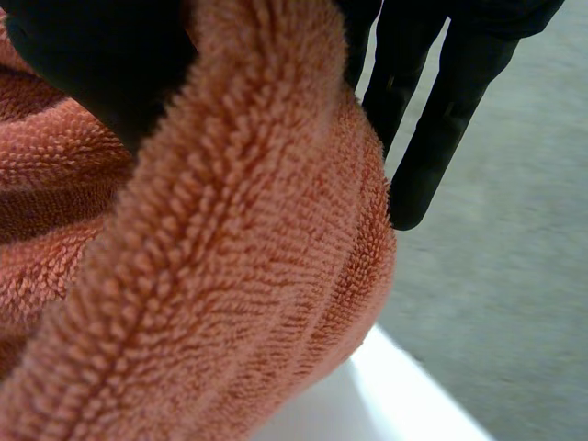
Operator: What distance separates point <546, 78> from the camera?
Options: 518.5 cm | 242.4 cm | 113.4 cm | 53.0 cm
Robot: 53.0 cm
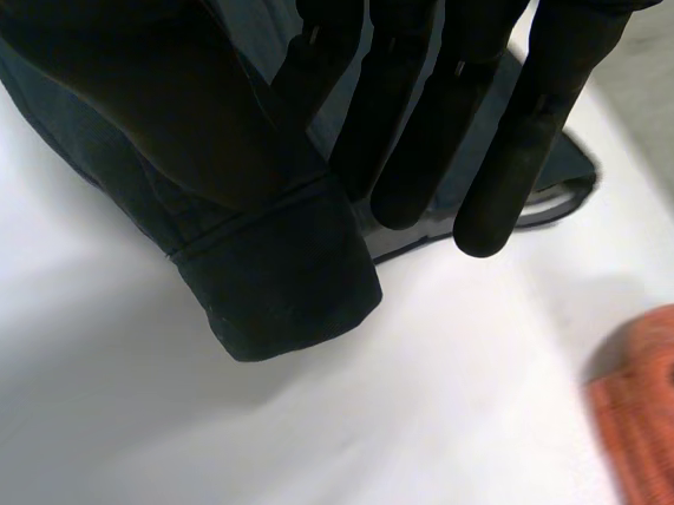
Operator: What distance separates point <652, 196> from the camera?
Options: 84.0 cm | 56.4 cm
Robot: 56.4 cm
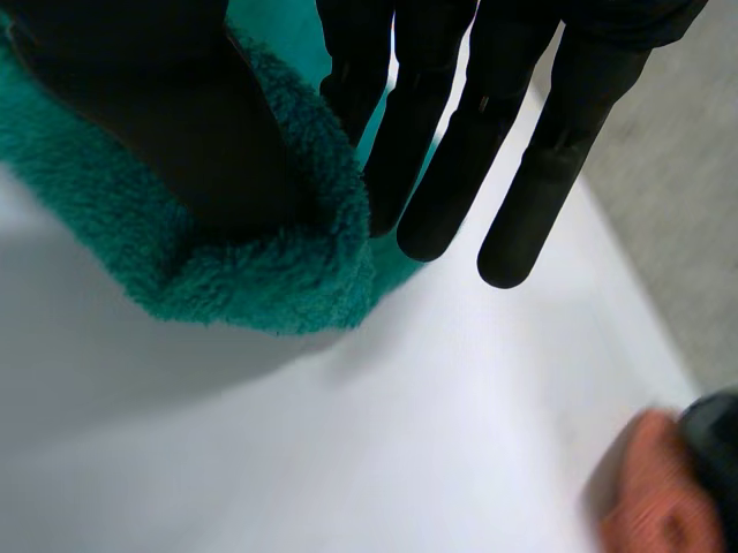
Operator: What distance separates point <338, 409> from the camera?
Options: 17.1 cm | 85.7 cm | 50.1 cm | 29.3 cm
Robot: 17.1 cm
